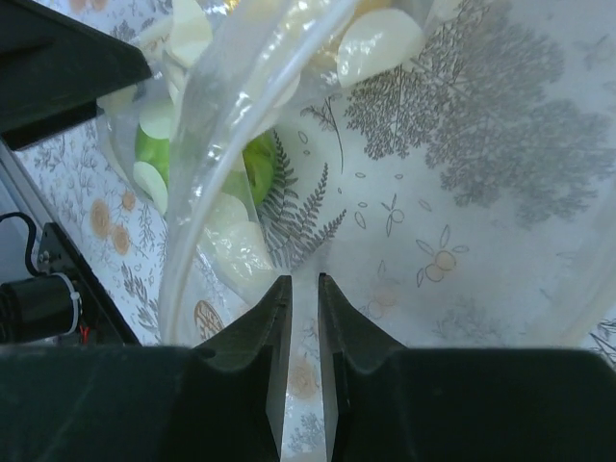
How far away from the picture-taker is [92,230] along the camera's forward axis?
0.37m

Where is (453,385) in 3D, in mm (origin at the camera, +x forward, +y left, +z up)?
(32, -13, -13)

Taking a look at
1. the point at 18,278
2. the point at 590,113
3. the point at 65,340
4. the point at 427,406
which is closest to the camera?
the point at 427,406

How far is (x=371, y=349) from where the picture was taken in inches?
3.04

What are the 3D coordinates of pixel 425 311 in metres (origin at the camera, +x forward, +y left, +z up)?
(0.184, -0.057, -0.037)

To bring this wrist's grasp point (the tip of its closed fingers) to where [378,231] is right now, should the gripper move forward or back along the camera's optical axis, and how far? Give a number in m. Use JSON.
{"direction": "forward", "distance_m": 0.046}

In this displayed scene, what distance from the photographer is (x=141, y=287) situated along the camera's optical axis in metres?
0.33

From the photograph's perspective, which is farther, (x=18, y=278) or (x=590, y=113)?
(x=18, y=278)

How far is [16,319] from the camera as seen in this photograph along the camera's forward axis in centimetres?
33.3

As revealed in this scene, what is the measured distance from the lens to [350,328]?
0.300 feet

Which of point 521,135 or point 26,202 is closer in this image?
point 521,135

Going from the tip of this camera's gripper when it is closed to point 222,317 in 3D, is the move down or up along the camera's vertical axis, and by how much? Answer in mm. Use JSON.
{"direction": "down", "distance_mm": 39}

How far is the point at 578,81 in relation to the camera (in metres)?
0.14

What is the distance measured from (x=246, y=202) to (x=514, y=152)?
0.374 feet

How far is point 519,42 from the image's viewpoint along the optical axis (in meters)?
0.15

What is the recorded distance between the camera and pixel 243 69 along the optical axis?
0.12 metres

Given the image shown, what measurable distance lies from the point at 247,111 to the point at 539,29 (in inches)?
4.75

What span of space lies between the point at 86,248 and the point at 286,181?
0.27 metres

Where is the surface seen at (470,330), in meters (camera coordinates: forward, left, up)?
(0.172, -0.074, -0.044)

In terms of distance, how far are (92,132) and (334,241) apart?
28.4cm

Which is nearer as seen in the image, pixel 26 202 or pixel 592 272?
pixel 592 272

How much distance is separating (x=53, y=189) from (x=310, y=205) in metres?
0.35

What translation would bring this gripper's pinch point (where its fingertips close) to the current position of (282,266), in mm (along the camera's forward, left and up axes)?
(85, 15, 0)

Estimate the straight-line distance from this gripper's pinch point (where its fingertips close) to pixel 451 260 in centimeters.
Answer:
7.3

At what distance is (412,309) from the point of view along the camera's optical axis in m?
0.19

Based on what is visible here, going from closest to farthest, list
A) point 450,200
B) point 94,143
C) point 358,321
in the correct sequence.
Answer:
1. point 358,321
2. point 450,200
3. point 94,143

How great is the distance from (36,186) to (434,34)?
475 mm
